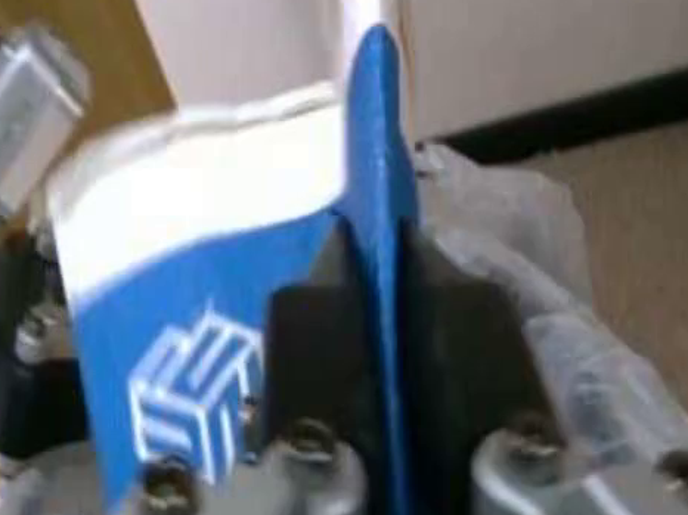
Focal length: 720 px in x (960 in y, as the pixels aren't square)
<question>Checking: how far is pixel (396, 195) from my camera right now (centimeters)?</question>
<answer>The distance between the lens and pixel (396, 195) is 14.4 cm.</answer>
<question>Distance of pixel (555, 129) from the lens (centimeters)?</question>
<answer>In this image, the depth of pixel (555, 129) is roughly 93.6 cm.</answer>
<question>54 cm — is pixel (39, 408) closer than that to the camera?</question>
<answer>Yes.</answer>
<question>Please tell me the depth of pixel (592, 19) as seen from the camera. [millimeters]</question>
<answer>Pixel (592, 19) sits 888 mm from the camera.</answer>
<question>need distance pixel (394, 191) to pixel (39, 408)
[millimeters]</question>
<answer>The estimated distance from pixel (39, 408) to pixel (394, 191) is 145 mm.</answer>
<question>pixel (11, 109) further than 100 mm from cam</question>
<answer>Yes.</answer>
